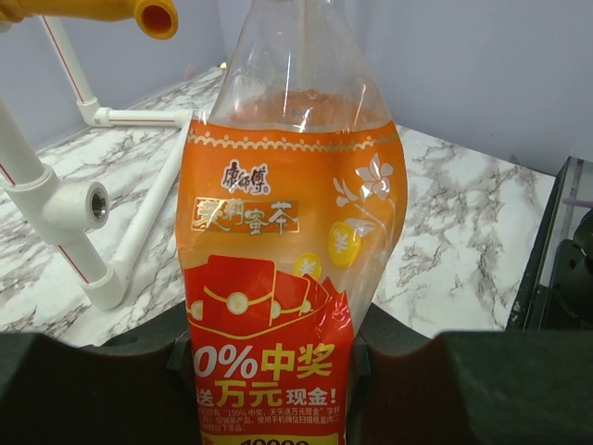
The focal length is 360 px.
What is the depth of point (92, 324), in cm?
37.5
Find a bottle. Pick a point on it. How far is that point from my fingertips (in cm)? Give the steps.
Where the fingertips would meet: at (283, 273), depth ≈ 14.9 cm
Bottle: at (293, 189), depth ≈ 7.0 cm
Ahead = object depth - fingertip depth = 7.0 - 14.9 = -7.9 cm
Right of the fingertips ≈ 0.6 cm
Down from the fingertips ≈ -2.6 cm
Straight-line distance = √(ahead² + right² + down²) = √((-7.9)² + 0.6² + (-2.6)²) = 8.3 cm
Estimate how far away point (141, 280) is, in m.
0.42
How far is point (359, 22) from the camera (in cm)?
64.3
